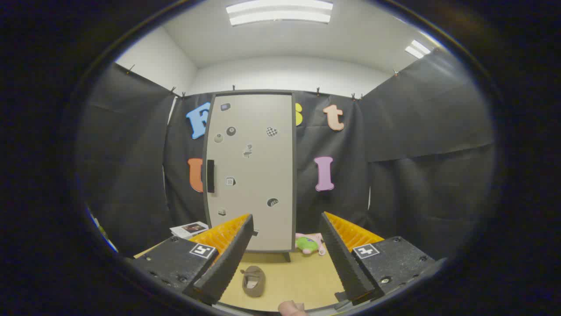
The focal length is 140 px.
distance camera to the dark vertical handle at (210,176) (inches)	20
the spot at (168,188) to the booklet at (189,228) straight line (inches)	30
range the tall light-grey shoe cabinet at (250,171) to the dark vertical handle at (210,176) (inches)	6
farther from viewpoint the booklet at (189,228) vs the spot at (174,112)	spot at (174,112)
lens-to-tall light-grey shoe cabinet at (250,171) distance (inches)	22
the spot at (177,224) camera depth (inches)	41
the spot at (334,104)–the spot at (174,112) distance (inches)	67
